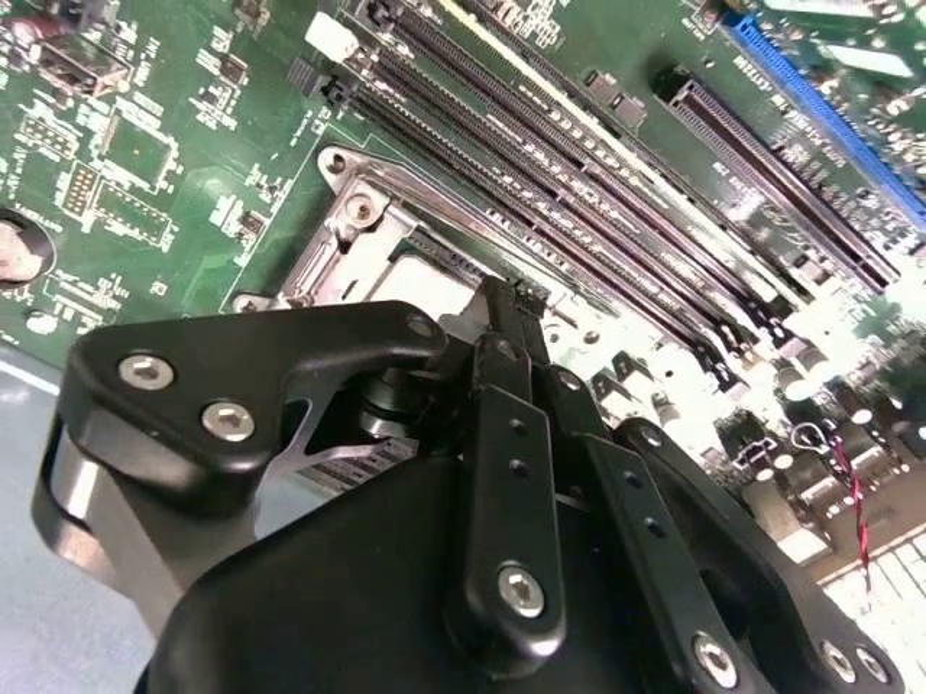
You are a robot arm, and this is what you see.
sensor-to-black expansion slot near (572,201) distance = 15.7 centimeters
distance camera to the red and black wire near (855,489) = 17.6 centimeters
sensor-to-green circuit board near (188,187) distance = 16.0 centimeters
